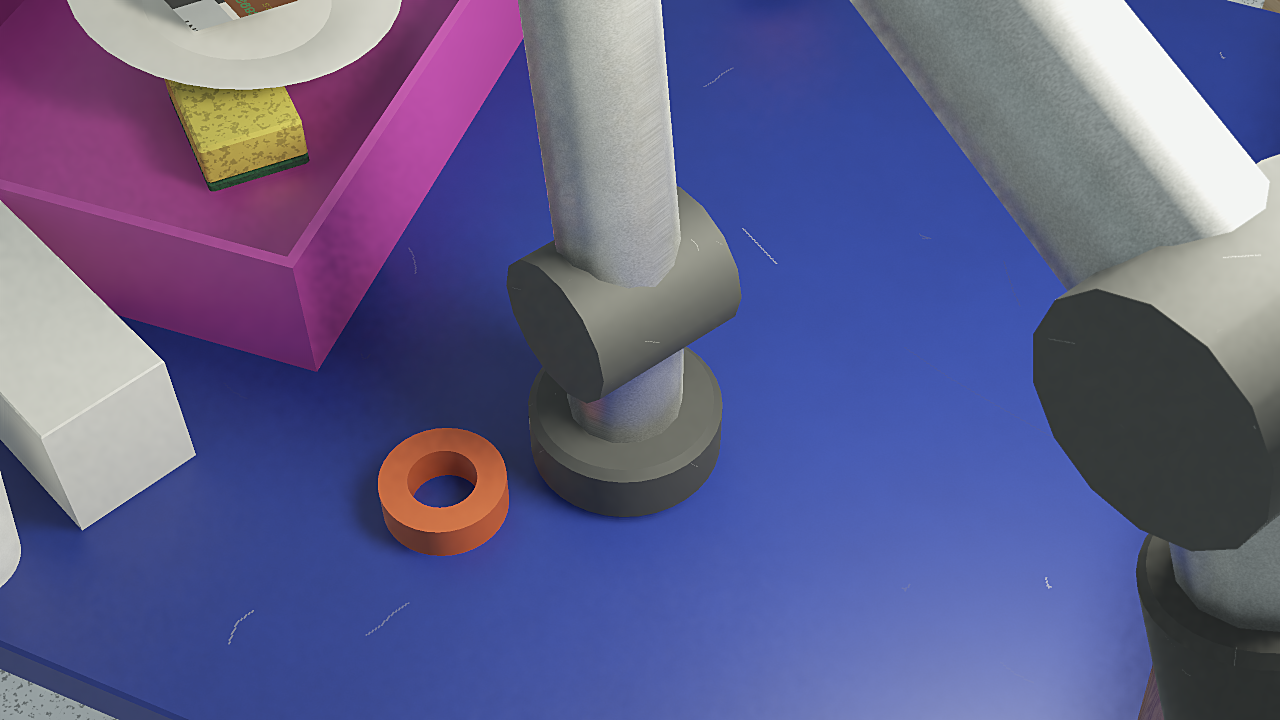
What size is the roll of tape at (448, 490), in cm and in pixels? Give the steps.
Real size ≈ 5.8 cm
Edges: (381, 500), (507, 482)
Apparent size = sqrt((507 - 381)^2 + (500 - 482)^2) = 127 px
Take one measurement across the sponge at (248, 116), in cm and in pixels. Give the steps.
Real size ≈ 5.8 cm
Edges: (186, 135), (292, 103)
Apparent size = sqrt((292 - 186)^2 + (135 - 103)^2) = 111 px
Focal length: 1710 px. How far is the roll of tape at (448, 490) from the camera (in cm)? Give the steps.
Depth = focal length * real size / apparent size = 1710 * 5.8 / 127 = 78.1 cm
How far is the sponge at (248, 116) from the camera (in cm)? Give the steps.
Depth = focal length * real size / apparent size = 1710 * 5.8 / 111 = 89.4 cm
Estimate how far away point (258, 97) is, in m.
0.921
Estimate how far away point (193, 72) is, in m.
0.906
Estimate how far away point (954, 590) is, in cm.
76.1
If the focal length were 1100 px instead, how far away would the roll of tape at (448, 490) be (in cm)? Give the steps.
Depth = focal length * real size / apparent size = 1100 * 5.8 / 127 = 50.2 cm
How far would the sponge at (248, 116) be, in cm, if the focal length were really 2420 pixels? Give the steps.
Depth = focal length * real size / apparent size = 2420 * 5.8 / 111 = 126.5 cm
